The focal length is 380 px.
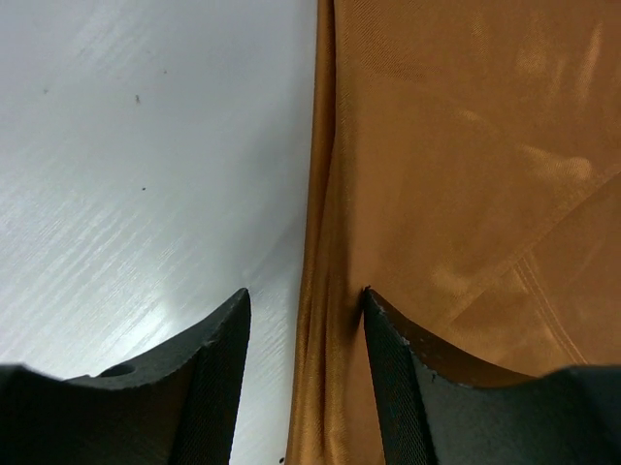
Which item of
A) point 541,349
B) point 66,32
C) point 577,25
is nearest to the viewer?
point 66,32

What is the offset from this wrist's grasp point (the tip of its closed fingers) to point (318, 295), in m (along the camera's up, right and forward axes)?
(-0.004, 0.006, 0.002)

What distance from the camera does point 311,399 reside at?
0.164 meters

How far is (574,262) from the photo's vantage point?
18.7 cm

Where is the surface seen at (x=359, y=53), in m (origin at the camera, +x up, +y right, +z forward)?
(0.060, 0.017, 0.125)

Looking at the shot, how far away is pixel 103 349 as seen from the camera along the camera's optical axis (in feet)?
0.452

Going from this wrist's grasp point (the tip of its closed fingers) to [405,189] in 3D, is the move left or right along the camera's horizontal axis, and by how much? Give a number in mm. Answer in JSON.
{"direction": "right", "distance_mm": 40}

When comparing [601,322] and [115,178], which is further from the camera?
[601,322]

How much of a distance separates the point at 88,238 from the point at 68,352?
0.145 feet

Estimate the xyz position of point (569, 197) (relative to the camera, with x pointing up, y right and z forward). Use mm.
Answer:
(17, 120, 173)

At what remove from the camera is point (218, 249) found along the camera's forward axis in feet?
0.452

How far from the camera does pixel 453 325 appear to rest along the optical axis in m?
0.178

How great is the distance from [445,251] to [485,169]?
0.124 ft

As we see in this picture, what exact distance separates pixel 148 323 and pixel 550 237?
18.0 cm

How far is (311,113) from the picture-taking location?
0.432 feet

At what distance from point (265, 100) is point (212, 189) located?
0.114ft

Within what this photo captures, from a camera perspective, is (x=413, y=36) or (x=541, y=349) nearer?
(x=413, y=36)

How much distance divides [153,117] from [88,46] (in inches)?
1.00

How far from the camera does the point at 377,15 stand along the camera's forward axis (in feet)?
0.401

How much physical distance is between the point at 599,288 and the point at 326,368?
0.152 metres

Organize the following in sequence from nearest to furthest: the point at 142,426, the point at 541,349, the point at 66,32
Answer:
1. the point at 142,426
2. the point at 66,32
3. the point at 541,349

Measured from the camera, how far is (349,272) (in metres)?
0.150

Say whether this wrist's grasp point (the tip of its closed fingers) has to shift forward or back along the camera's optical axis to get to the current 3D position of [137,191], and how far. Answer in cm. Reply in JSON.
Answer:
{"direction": "back", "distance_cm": 2.5}

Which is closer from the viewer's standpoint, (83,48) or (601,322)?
(83,48)

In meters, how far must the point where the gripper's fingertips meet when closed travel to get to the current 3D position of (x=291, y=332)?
0.023

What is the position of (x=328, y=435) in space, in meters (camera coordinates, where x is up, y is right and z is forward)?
(-0.091, 0.009, 0.170)

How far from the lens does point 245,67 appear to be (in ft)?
0.397
